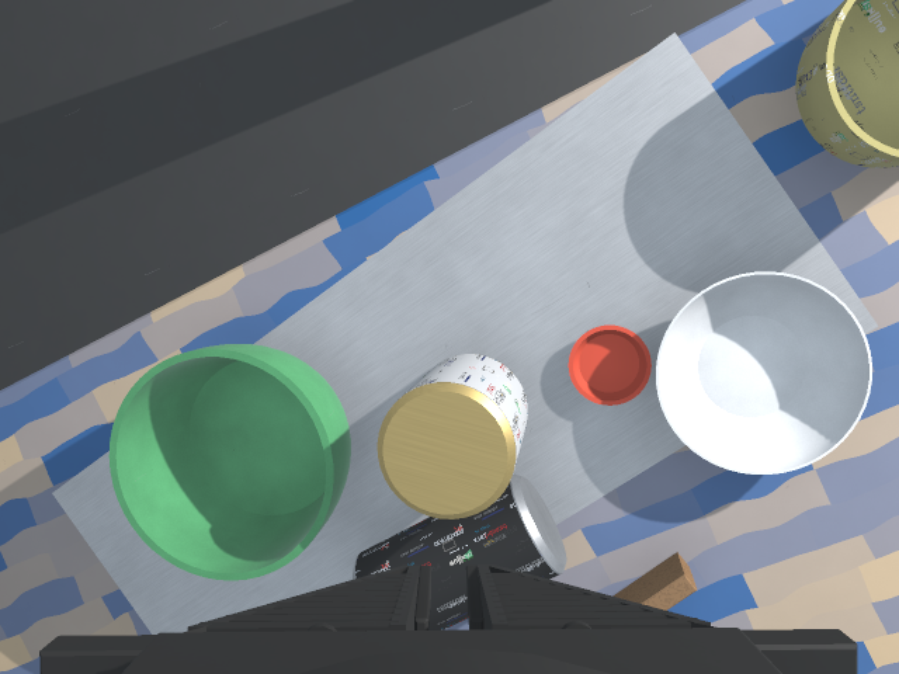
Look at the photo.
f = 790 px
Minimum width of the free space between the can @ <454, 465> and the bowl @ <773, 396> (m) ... 0.080
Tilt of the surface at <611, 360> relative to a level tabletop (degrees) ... 0
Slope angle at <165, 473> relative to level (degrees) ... 79
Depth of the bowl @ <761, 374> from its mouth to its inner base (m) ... 0.028
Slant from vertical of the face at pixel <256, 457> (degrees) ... 90
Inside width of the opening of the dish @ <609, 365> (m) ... 0.045
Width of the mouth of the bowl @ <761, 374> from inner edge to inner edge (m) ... 0.117
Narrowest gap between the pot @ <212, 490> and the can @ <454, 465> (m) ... 0.035
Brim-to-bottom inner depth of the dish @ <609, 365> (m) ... 0.008
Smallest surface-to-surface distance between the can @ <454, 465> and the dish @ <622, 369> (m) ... 0.031
